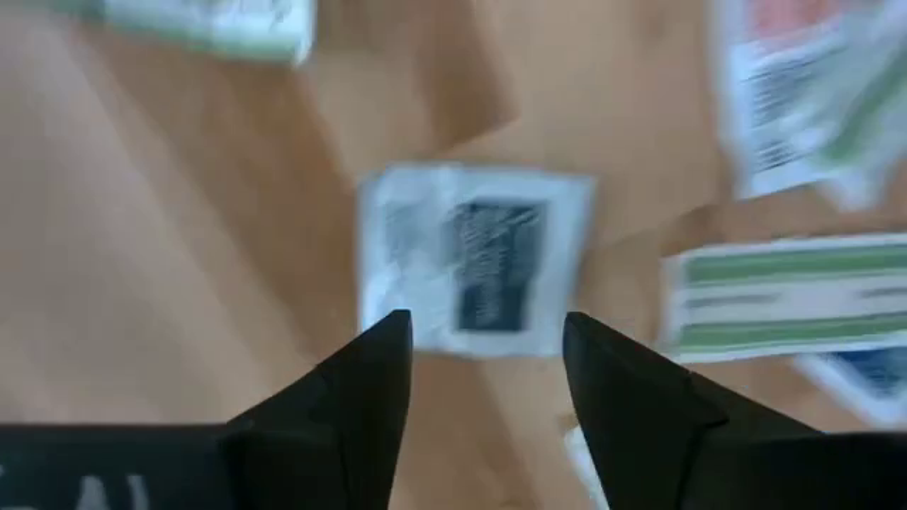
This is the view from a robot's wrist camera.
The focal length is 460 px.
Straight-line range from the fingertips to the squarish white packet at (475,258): 2.2 centimeters.
